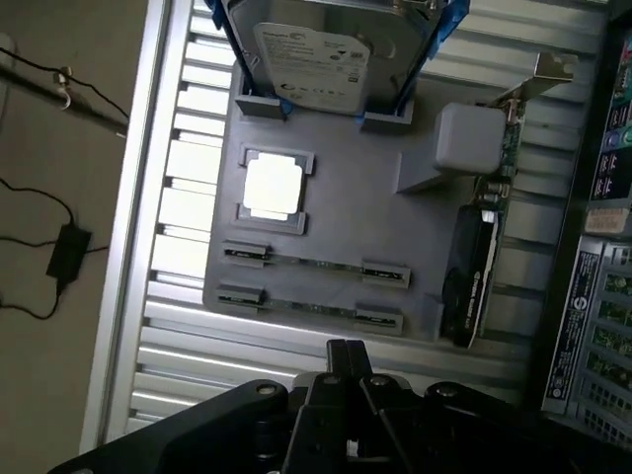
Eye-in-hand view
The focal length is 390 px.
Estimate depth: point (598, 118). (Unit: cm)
Its depth is about 29.4cm.
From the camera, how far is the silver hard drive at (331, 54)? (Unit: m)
The camera is 0.208m from the silver hard drive at (331, 54).
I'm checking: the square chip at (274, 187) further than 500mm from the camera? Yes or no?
no
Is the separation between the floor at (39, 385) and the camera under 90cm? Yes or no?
no
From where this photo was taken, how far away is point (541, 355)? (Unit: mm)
It's about 307mm away.
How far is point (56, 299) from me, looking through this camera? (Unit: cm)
It's about 121.6cm away.
